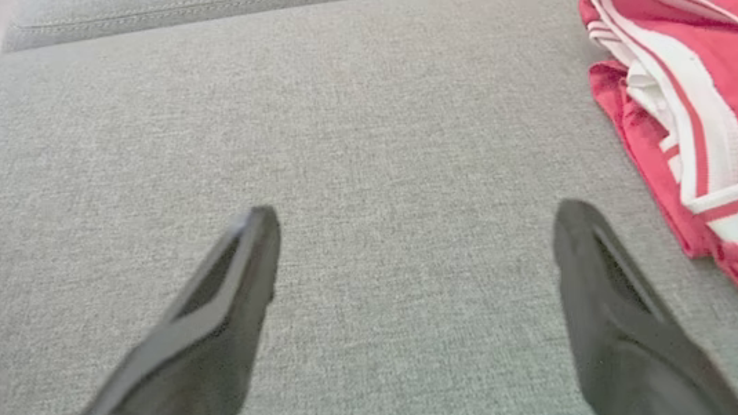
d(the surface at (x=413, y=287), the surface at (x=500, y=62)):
153mm
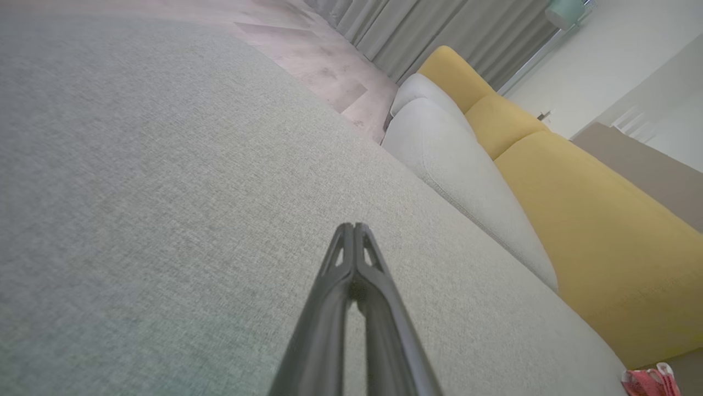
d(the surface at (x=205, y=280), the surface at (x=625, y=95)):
2248mm
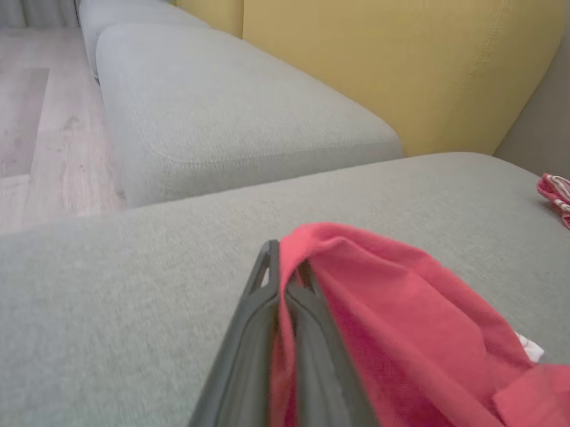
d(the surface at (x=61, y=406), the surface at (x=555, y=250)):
444mm
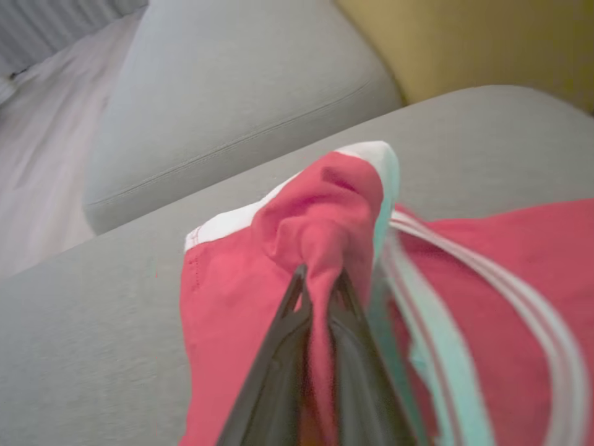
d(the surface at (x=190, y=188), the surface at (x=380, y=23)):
387mm
